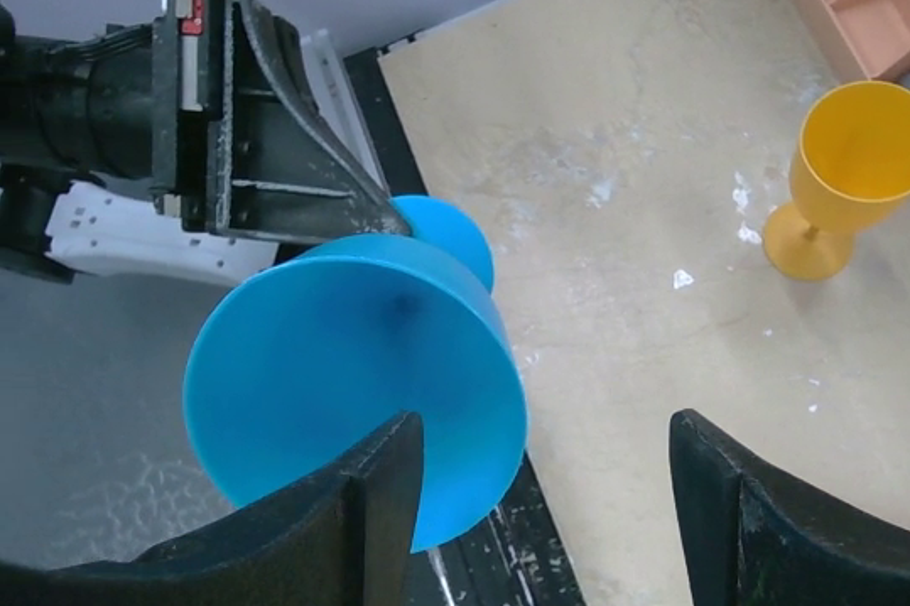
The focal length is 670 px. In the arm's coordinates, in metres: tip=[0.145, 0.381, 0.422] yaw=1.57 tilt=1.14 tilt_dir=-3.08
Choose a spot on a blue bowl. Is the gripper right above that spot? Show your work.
Blue bowl: pixel (372, 328)
Going straight down, the gripper lands at: (615, 488)
Offset right in the picture ~ -0.063 m
Offset up in the picture ~ 0.037 m
Picture right, in the arm's axes = (cos(yaw), sin(yaw)) = (cos(1.57), sin(1.57)) = (0.001, 1.000)
Picture up, in the arm's axes = (-sin(yaw), cos(yaw)) = (-1.000, 0.001)
Move = offset right * picture right + offset up * picture up = -0.063 * (0.001, 1.000) + 0.037 * (-1.000, 0.001) = (-0.037, -0.063) m
New position = tip + move = (0.145, 0.381) + (-0.037, -0.063) = (0.108, 0.318) m
Distance to move = sqrt((-0.037)**2 + (-0.063)**2) = 0.073 m
Lined up (within 0.02 m)? 0.073 >= 0.02, so no
